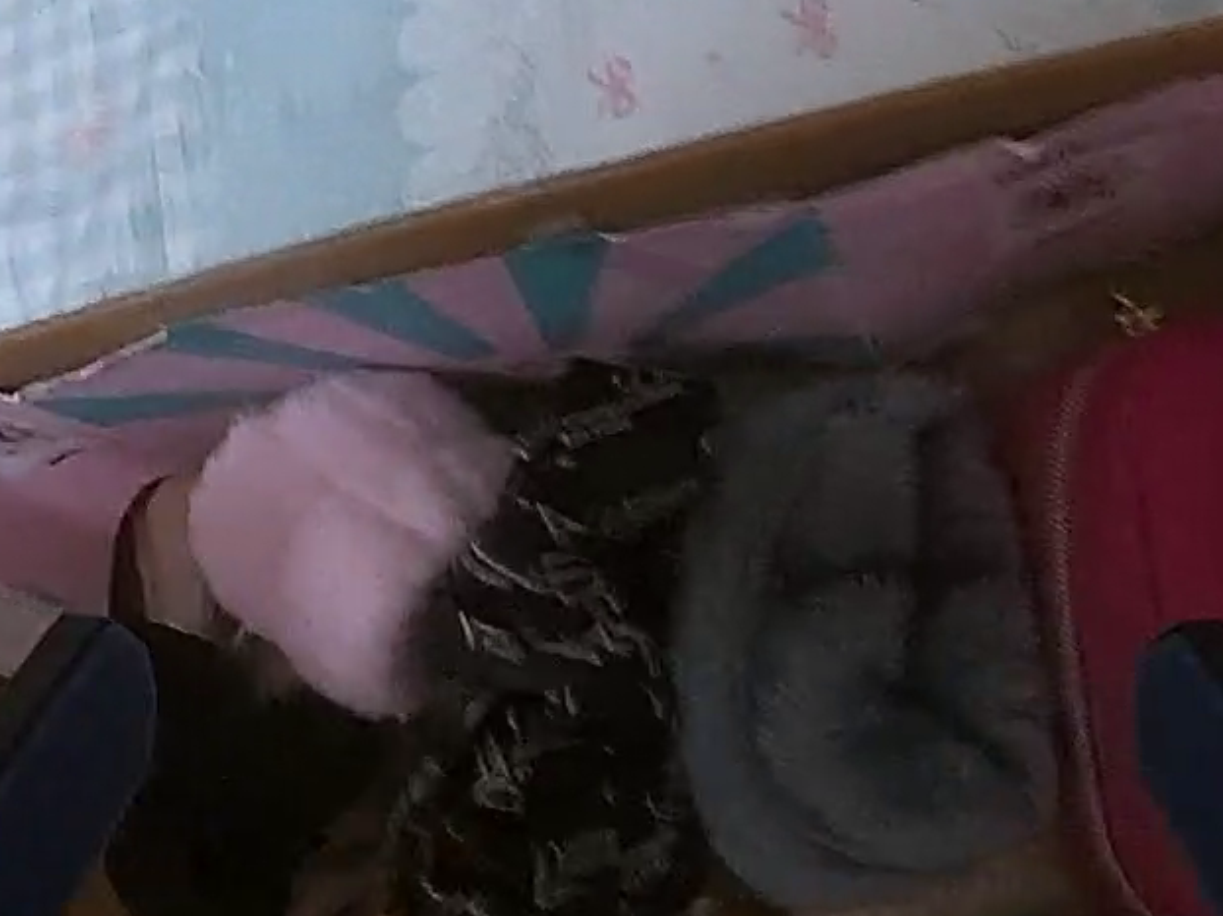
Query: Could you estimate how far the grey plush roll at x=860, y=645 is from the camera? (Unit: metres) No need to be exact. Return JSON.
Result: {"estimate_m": 0.17}
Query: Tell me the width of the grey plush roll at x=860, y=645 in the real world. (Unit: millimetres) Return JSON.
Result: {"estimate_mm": 56}
